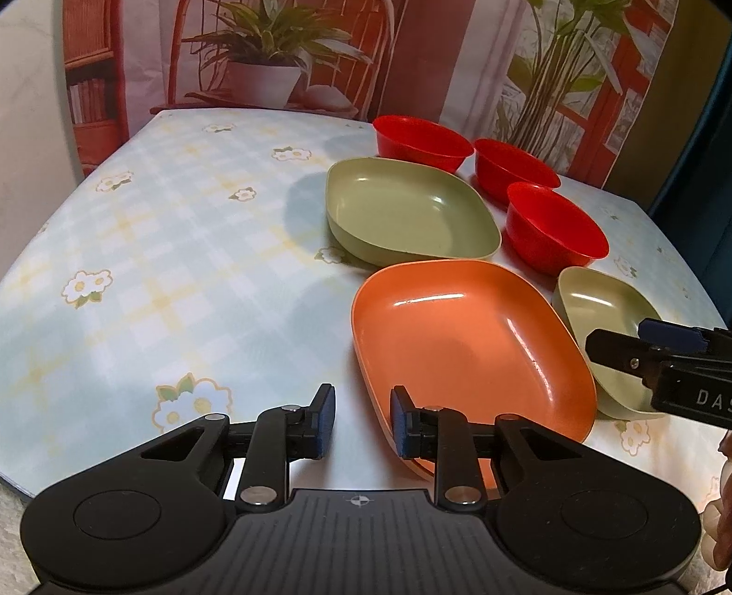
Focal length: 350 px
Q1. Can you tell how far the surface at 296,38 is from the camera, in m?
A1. 0.459 m

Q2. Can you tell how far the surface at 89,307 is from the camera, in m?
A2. 0.184 m

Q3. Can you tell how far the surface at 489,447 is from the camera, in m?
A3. 0.089 m

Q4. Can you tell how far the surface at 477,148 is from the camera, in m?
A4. 0.375 m

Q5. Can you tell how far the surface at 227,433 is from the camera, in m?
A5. 0.086 m

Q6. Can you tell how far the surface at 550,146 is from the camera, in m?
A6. 0.558 m

